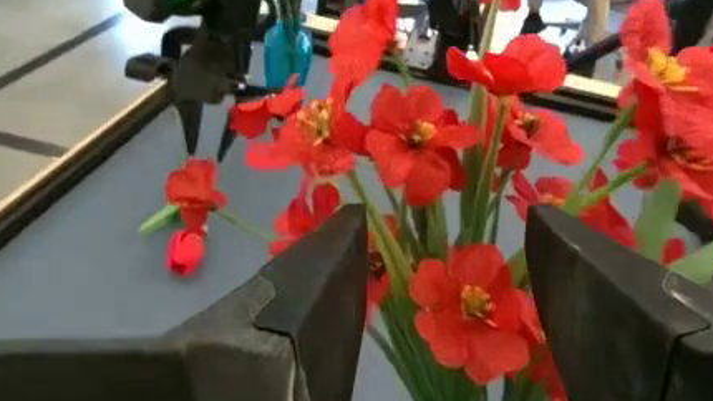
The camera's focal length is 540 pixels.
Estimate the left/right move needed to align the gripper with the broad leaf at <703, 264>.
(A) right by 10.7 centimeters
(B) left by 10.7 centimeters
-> (A)
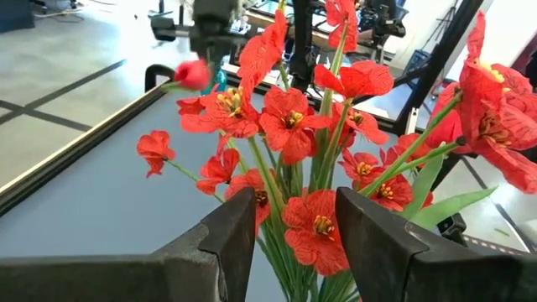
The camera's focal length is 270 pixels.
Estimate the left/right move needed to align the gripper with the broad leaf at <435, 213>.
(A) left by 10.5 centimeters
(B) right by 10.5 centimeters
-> (B)
